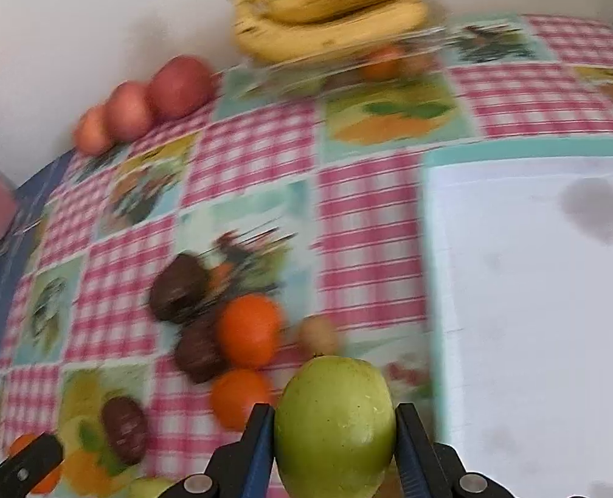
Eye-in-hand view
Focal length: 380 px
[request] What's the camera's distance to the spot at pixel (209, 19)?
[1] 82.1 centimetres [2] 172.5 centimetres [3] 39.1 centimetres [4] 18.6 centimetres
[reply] 3
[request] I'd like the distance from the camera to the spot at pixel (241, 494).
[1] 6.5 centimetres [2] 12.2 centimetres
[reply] 1
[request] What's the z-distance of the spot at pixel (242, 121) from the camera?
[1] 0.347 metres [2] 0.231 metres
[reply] 1
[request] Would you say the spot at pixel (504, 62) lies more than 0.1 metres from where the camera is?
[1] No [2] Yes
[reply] 2
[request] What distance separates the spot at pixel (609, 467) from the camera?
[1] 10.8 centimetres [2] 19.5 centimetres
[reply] 1
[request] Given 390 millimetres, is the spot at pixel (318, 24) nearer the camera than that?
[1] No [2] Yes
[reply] 2
